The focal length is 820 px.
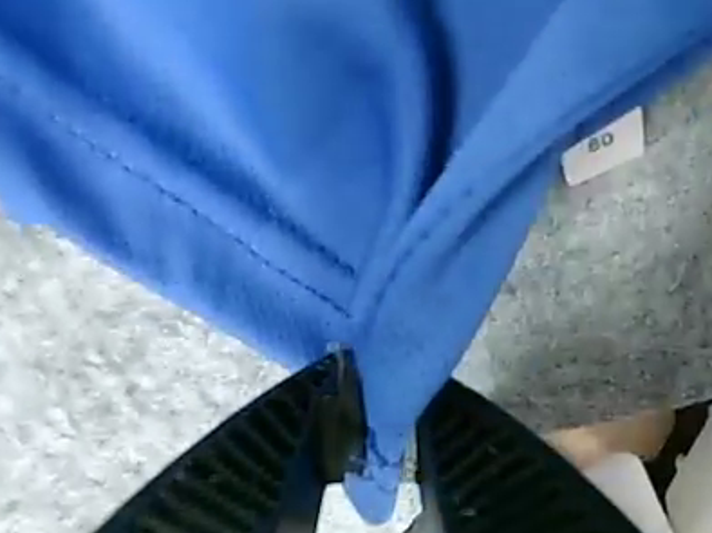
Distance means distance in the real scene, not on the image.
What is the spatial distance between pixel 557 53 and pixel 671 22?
18 millimetres

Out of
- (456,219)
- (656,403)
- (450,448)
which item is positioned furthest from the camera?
(656,403)

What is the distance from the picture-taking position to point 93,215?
14.0cm

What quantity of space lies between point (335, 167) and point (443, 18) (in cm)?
3.0

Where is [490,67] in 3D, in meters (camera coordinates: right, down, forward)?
(0.022, -0.033, 0.134)

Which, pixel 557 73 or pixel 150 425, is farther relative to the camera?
pixel 150 425

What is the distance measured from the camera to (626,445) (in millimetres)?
177

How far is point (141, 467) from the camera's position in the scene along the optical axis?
0.18m

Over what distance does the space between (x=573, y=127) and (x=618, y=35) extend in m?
0.02

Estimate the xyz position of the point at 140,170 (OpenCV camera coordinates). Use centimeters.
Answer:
(-3.6, -1.6, 13.9)

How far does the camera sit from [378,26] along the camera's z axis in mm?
128

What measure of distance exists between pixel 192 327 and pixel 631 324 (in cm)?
8.6

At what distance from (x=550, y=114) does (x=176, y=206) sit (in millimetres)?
65

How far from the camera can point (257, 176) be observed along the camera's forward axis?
0.14 metres

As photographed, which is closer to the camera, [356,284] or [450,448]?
[450,448]

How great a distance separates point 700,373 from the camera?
16.7cm

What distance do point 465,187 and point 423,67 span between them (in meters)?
0.02

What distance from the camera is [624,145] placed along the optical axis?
140 mm

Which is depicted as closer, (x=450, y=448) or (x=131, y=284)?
(x=450, y=448)

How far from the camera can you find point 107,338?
160 mm

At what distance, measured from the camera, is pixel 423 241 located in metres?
0.14

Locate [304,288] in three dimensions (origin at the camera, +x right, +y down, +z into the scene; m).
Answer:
(-0.009, 0.004, 0.147)

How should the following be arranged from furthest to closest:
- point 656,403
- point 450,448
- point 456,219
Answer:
point 656,403, point 456,219, point 450,448
